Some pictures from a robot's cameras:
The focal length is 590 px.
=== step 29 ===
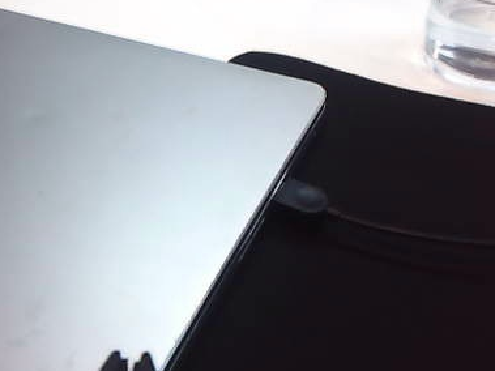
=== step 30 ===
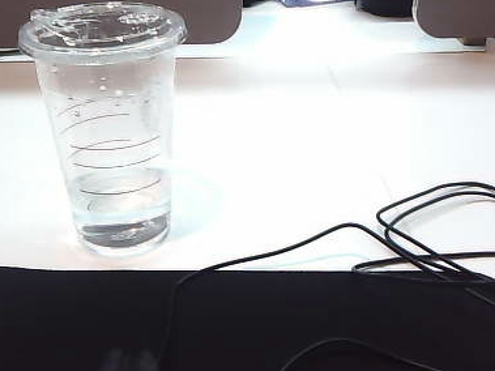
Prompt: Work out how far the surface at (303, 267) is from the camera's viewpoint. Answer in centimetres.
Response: roughly 37.8 centimetres

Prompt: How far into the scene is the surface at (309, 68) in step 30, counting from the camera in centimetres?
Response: roughly 68.8 centimetres

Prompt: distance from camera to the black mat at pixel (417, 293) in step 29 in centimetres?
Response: roughly 22.8 centimetres

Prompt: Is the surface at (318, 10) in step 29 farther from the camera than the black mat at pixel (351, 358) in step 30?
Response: yes

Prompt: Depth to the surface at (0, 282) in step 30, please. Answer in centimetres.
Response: roughly 34.9 centimetres

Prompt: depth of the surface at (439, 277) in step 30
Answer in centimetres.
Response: roughly 36.5 centimetres

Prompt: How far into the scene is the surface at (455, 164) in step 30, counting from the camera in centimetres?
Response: roughly 49.6 centimetres

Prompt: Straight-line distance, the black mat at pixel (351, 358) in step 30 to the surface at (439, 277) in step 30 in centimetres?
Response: roughly 8.9 centimetres

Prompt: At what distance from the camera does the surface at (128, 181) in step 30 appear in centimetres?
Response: roughly 35.7 centimetres

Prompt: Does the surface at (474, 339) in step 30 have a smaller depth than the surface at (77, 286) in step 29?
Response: no

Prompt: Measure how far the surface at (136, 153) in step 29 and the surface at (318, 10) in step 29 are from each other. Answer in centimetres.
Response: roughly 19.3 centimetres

